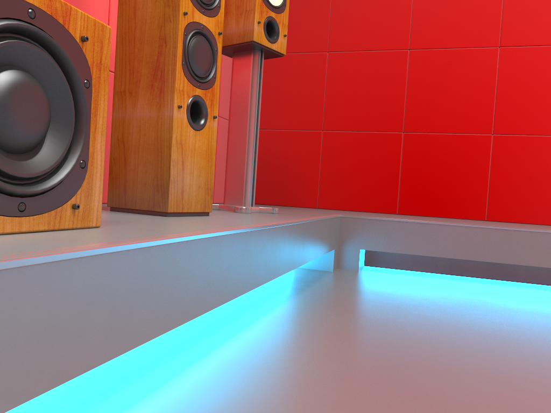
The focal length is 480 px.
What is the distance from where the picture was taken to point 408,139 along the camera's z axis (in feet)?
9.48

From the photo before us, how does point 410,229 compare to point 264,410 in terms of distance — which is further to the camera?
point 410,229

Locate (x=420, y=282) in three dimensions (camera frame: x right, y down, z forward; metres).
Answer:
(0.61, 0.32, 2.00)

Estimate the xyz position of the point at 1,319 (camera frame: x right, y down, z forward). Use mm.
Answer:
(-263, 108, 458)

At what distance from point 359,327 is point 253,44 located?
1.12 meters

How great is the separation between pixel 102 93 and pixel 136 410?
0.53 m

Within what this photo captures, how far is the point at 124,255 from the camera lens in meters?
0.64

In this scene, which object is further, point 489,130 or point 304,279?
point 489,130

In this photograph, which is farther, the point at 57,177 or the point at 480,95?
the point at 480,95

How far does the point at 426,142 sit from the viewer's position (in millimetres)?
2856

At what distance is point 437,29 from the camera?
2.83 metres

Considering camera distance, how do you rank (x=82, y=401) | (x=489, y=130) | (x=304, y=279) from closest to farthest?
1. (x=82, y=401)
2. (x=304, y=279)
3. (x=489, y=130)

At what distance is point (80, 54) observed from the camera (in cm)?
78

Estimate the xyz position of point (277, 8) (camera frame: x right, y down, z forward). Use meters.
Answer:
(0.01, -0.77, 1.87)

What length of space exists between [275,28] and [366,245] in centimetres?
102

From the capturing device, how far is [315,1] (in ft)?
10.0

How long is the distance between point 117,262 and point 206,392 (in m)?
0.29

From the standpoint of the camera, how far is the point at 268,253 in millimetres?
1224

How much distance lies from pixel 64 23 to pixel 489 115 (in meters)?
2.56

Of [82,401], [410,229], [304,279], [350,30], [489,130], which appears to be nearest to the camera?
[82,401]

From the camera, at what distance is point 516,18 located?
8.87 ft

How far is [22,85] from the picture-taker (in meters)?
0.67

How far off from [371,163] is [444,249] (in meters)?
1.00
